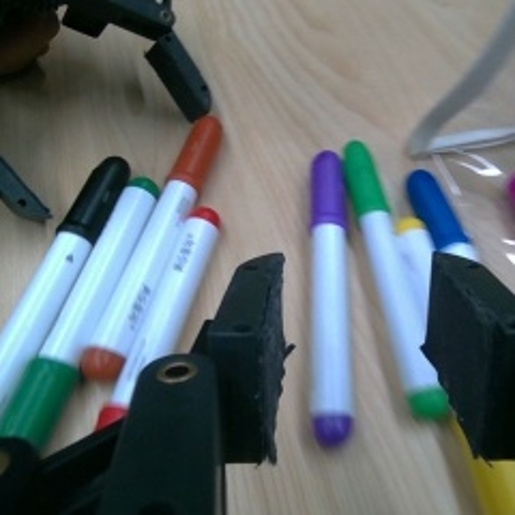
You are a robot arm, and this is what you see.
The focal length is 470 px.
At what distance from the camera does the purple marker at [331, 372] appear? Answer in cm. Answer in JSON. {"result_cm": 17.1}
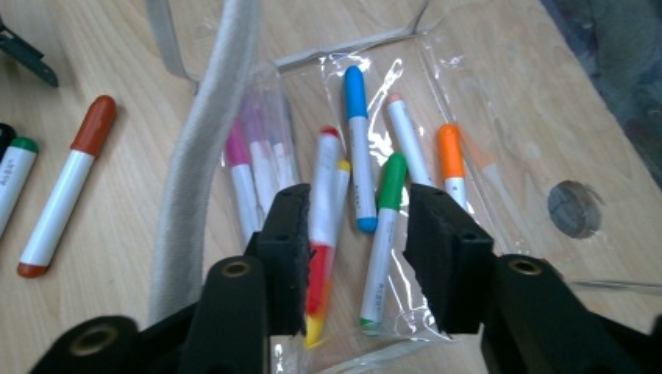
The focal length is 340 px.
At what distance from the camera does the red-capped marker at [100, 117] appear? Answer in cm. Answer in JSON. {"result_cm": 24.6}
